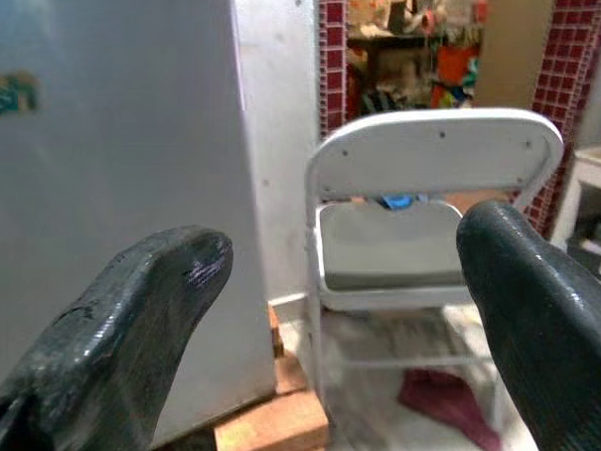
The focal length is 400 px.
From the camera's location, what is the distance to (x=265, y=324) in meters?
0.73

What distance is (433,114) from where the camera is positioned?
582 millimetres

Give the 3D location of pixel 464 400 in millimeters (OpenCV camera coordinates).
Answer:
(400, 427, 977)

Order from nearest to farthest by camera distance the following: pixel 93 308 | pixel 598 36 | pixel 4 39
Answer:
pixel 93 308
pixel 4 39
pixel 598 36

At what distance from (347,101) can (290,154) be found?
0.20 m

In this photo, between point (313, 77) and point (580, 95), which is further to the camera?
point (580, 95)

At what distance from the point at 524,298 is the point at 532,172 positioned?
710 mm

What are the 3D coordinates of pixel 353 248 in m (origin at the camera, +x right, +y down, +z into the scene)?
(0.116, 0.051, 0.888)

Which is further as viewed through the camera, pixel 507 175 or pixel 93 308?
pixel 507 175

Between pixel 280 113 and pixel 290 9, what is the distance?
0.777 ft

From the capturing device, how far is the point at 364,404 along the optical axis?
1.00 m

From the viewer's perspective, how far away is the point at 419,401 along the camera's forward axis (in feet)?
3.25

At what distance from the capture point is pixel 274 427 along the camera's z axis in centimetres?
78.2

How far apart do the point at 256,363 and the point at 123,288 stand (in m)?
0.74

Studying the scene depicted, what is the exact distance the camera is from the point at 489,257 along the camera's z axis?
86mm

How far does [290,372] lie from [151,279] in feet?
2.83

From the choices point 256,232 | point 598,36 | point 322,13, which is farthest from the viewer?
point 598,36

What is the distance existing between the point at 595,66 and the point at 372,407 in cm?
126.6

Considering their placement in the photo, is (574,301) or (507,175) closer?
(574,301)

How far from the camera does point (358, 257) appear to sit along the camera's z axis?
863mm

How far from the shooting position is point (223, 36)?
48.3 cm

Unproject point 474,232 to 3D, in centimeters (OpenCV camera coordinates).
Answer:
(4.1, 0.2, 9.3)

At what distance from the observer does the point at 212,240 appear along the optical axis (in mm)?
96
